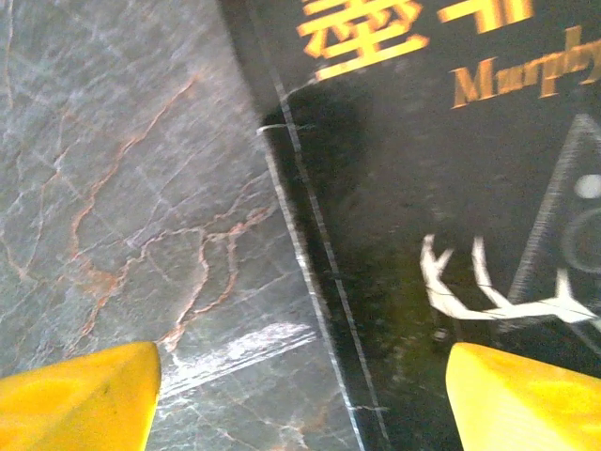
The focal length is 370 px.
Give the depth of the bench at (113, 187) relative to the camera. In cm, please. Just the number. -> 10.4
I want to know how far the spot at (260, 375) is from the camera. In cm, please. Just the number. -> 11.6
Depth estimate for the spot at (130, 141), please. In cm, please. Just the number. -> 10.1
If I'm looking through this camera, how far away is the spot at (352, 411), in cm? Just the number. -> 10.3
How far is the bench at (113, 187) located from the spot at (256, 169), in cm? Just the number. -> 4.1
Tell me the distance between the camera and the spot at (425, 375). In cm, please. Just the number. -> 10.0
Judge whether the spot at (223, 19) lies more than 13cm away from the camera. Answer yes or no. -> no
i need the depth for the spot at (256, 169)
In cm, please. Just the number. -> 10.3
